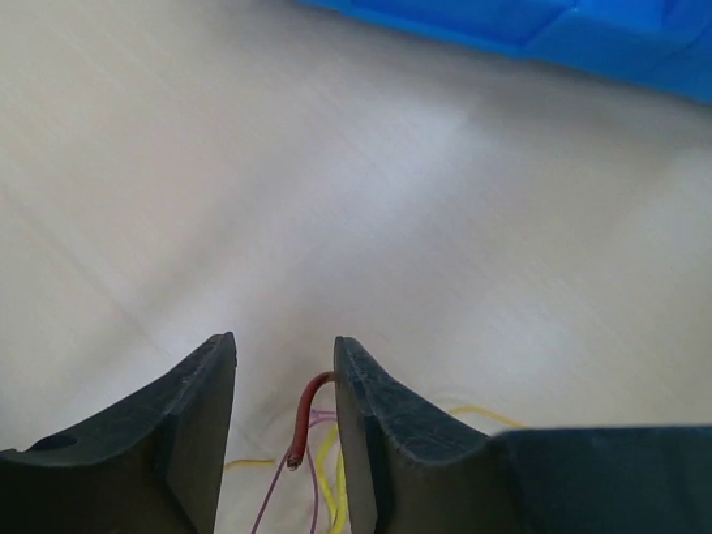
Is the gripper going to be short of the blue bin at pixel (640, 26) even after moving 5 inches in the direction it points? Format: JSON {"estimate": false}
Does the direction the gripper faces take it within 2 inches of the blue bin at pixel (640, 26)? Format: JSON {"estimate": false}
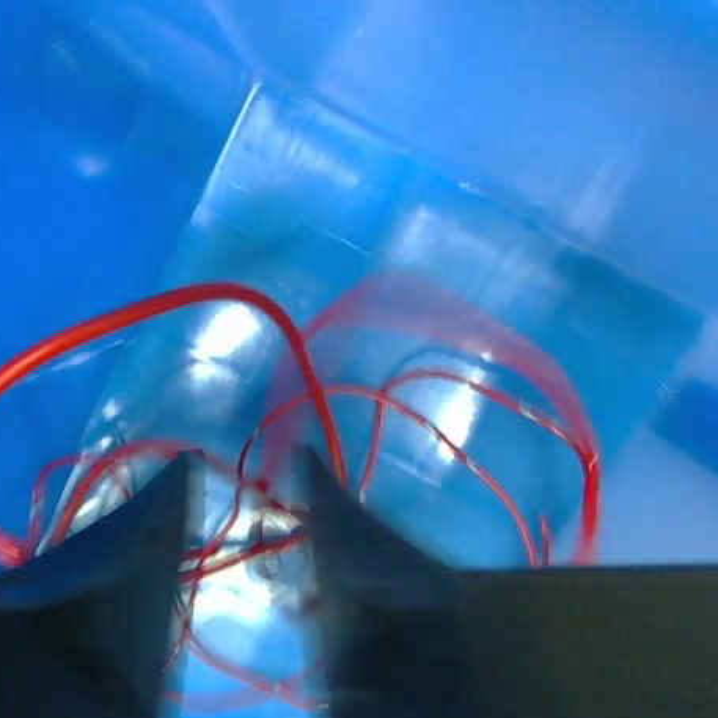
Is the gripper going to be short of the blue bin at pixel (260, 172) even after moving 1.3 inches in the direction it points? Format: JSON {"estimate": true}
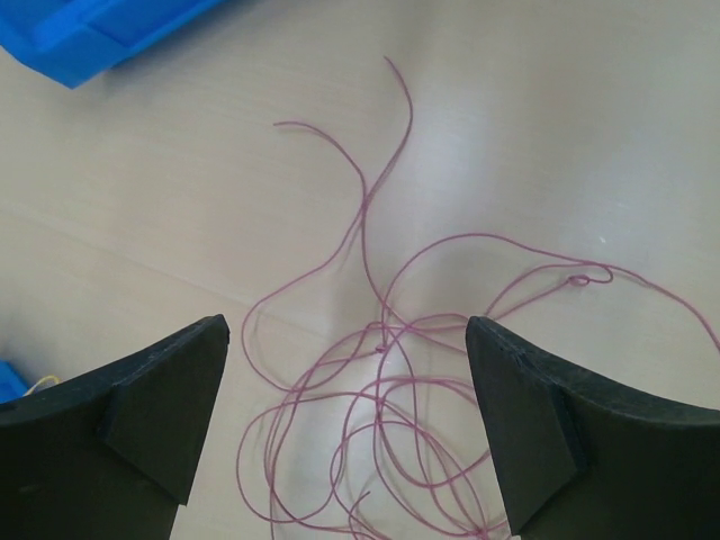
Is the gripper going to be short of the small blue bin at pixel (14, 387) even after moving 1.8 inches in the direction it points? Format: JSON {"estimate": false}
